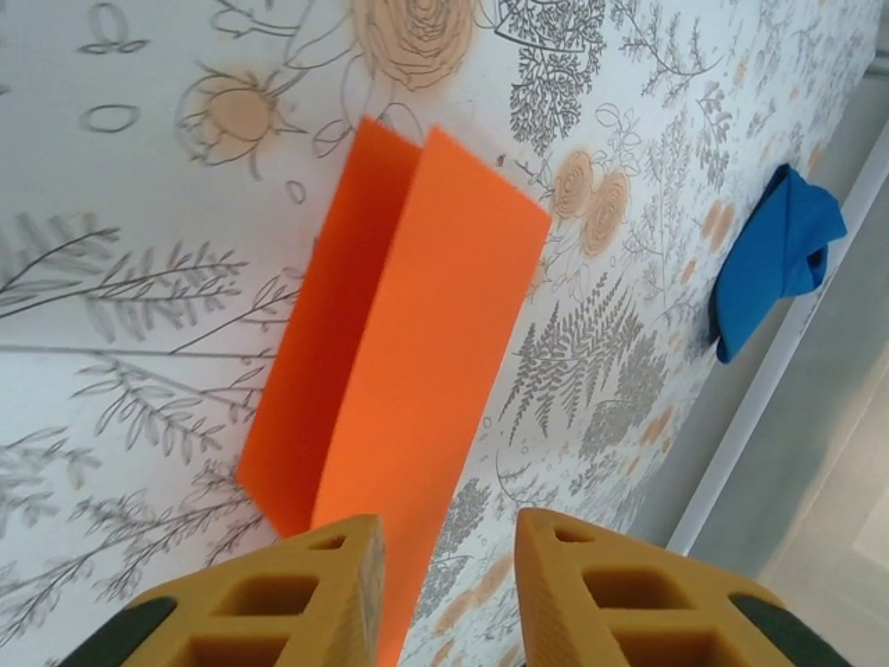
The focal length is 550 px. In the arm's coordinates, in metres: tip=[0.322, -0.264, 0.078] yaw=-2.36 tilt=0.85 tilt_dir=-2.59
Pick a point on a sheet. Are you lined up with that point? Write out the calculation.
Sheet: pixel (177, 135)
Spot straight below the gripper: (236, 372)
Offset right in the picture ≈ 0.002 m
Offset up in the picture ≈ 0.056 m
Picture right, in the arm's axes = (cos(yaw), sin(yaw)) = (cos(-2.36), sin(-2.36)) = (-0.710, -0.704)
Picture up, in the arm's axes = (-sin(yaw), cos(yaw)) = (0.704, -0.710)
Move = offset right × picture right + offset up × picture up = 0.002 × (-0.710, -0.704) + 0.056 × (0.704, -0.710) = (0.038, -0.041) m
New position = tip + move = (0.322, -0.264) + (0.038, -0.041) = (0.360, -0.305) m
Distance to move = √(0.038² + (-0.041)²) = 0.056 m
Lined up (within 0.02 m)? 0.056 ≥ 0.02, so no
